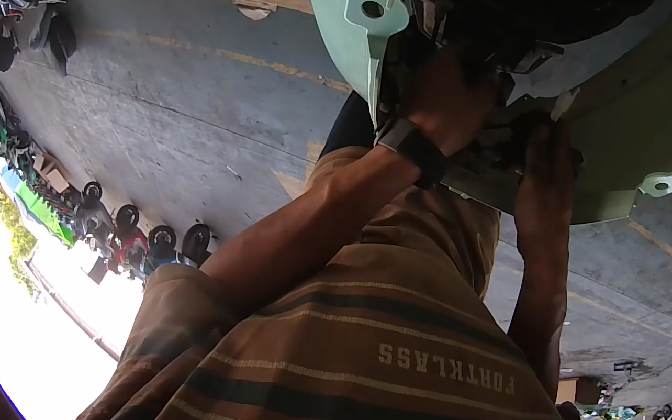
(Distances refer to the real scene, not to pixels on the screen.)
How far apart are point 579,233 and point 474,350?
1651mm

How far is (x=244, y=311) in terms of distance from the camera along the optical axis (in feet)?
0.752

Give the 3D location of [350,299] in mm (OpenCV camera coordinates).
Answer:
(10, 64, 224)

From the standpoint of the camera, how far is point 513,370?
0.204 metres

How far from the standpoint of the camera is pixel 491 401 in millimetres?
176

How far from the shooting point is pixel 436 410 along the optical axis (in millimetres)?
161

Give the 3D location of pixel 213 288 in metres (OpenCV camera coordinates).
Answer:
(-0.098, 0.062, 0.239)

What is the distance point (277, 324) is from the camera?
0.195m

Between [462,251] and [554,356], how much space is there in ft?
0.655

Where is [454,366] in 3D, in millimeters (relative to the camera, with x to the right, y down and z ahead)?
(79, 107, 191)

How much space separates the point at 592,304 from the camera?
1716 millimetres

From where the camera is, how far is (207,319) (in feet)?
0.692

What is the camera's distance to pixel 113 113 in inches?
100.49

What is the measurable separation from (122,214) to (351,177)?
5.894 metres

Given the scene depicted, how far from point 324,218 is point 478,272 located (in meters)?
0.288

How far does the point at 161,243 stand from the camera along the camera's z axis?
4.656 metres
